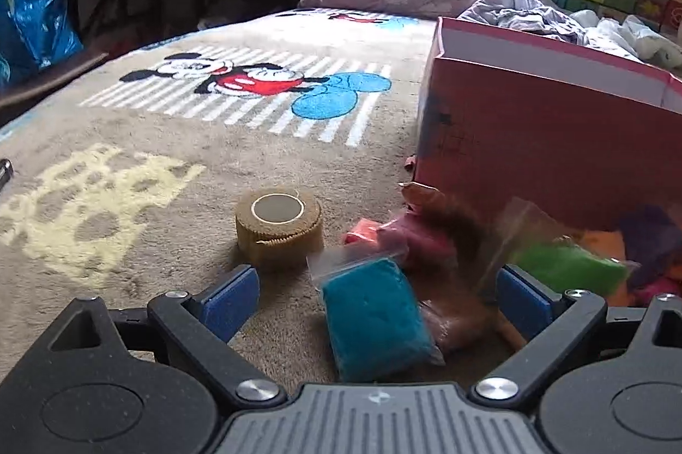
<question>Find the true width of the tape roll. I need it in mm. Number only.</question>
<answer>45</answer>
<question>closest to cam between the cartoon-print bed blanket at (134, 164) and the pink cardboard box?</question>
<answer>pink cardboard box</answer>
